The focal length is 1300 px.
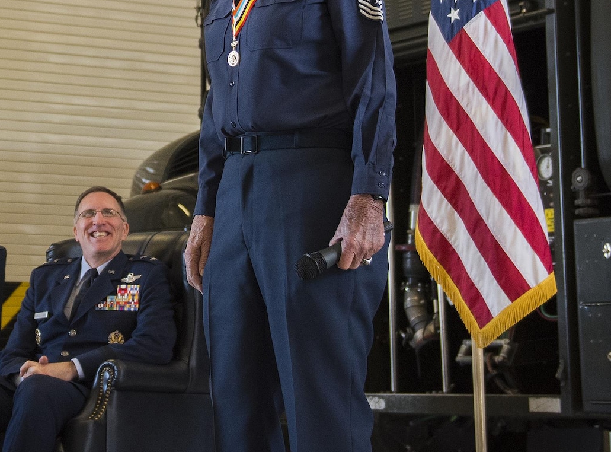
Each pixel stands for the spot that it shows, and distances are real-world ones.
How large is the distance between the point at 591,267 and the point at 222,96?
6.86 ft

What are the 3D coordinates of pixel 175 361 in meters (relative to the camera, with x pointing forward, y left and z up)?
(4.55, 0.46, -0.48)

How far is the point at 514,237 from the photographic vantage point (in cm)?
387

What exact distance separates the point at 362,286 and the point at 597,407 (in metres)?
2.08

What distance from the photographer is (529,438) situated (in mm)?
6433

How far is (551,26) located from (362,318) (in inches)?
91.8

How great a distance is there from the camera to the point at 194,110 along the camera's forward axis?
995cm

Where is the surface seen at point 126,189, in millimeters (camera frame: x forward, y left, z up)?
(9580, 1328, 271)

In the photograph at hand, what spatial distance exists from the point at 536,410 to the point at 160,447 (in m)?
1.45

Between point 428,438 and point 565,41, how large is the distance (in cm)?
204

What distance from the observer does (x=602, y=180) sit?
483 cm

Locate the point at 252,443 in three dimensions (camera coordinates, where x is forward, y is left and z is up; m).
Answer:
(2.94, 0.12, -0.49)

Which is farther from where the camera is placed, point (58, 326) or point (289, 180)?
point (58, 326)

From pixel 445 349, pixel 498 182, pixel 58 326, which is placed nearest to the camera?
pixel 498 182

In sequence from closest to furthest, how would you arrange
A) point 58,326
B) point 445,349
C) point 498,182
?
point 498,182, point 58,326, point 445,349

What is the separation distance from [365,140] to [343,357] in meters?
0.47

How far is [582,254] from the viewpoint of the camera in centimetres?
469

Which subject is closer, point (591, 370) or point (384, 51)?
point (384, 51)

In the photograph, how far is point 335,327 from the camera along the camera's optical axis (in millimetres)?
2807

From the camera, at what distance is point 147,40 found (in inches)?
383

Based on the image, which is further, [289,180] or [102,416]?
[102,416]

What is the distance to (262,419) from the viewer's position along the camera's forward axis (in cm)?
295

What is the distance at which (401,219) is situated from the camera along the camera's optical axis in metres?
6.08
